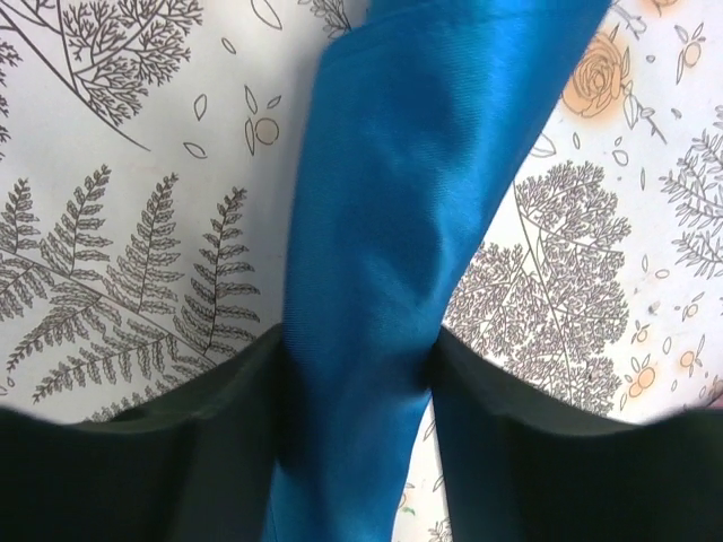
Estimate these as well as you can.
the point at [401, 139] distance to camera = 12 centimetres
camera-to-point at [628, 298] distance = 19 centimetres
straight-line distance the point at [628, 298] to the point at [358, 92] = 15 centimetres
